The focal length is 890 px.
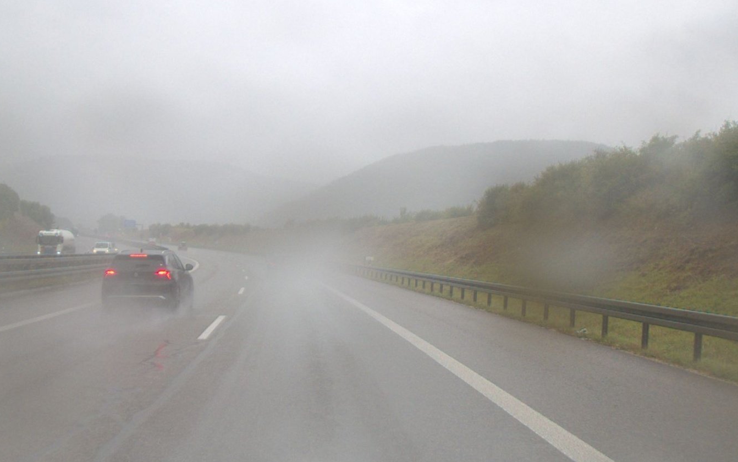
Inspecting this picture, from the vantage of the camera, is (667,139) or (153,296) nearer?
(153,296)

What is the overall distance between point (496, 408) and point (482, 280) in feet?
114

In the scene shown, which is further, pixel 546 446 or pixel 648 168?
pixel 648 168

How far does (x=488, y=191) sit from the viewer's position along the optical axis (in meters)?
62.5

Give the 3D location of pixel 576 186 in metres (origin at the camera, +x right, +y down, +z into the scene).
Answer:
(10.59, -2.16, 45.95)

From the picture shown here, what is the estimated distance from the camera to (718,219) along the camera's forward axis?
29.0 meters

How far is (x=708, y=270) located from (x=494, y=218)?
3721 cm

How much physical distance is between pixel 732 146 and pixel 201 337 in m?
19.8

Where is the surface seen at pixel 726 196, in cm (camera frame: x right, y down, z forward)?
(1119, -103, 2827)

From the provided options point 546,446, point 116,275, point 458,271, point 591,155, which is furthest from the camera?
point 458,271

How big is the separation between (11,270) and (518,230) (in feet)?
98.5

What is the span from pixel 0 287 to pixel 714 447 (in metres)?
27.4

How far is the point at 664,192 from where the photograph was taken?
3502 centimetres

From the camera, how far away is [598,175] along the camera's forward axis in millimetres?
40138

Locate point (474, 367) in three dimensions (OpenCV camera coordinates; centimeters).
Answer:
(145, 179, 1224)

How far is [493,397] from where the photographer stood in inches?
387

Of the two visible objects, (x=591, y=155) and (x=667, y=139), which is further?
(x=591, y=155)

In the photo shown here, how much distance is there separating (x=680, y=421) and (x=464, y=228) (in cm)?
6100

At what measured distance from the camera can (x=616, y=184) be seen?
1556 inches

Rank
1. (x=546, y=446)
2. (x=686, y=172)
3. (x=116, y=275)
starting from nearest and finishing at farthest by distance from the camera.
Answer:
(x=546, y=446), (x=116, y=275), (x=686, y=172)

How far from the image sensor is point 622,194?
3974cm

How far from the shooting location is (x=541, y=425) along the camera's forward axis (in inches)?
319

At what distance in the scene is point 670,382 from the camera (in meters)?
11.2
